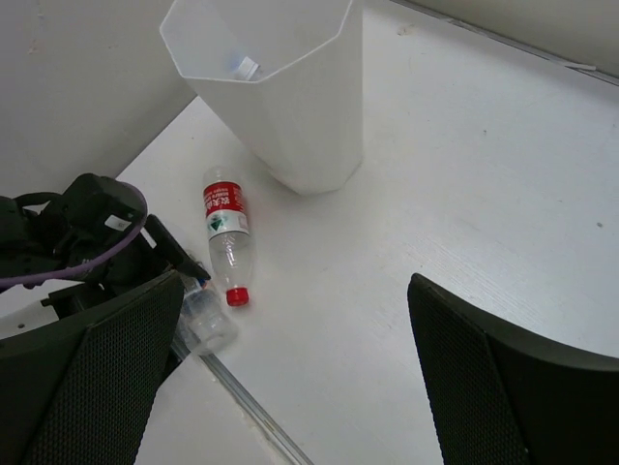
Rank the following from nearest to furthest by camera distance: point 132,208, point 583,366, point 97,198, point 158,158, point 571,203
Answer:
1. point 583,366
2. point 97,198
3. point 132,208
4. point 571,203
5. point 158,158

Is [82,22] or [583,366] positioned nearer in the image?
[583,366]

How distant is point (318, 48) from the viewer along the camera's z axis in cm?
34.2

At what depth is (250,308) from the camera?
1.883ft

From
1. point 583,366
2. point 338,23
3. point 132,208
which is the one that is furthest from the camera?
point 338,23

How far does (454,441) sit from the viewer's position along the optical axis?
0.10 m

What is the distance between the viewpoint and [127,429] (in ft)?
0.35

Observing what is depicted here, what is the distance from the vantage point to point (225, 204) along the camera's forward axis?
22.92 inches

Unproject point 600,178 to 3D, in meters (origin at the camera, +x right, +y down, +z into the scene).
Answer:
(0.402, -0.083, 0.518)

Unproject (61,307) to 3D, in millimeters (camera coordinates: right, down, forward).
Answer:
(-312, 87, 470)

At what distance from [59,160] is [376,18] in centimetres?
65.4

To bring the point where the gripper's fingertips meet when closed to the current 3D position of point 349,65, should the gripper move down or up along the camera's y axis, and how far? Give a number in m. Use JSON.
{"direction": "up", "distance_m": 0.197}

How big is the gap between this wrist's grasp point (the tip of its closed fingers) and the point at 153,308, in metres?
0.05

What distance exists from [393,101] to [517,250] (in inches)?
12.54

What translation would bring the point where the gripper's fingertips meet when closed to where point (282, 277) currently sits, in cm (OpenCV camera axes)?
(-3.5, 4.3, 43.0)

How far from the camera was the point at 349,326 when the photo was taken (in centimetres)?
52.8

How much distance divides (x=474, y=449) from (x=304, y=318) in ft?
1.53

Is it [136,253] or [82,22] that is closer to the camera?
[136,253]

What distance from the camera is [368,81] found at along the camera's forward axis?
26.63 inches

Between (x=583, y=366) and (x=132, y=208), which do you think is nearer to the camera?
(x=583, y=366)

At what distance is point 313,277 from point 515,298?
0.901 feet

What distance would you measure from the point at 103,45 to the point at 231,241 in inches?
15.93

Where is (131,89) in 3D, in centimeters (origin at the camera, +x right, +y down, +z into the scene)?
(-33.6, -28.0, 70.7)

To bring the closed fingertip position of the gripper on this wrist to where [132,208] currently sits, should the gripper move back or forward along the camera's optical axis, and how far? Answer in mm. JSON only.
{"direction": "forward", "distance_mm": 247}

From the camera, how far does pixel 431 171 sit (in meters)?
0.58

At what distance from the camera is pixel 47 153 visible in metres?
0.67

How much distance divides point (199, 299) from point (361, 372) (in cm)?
24.9
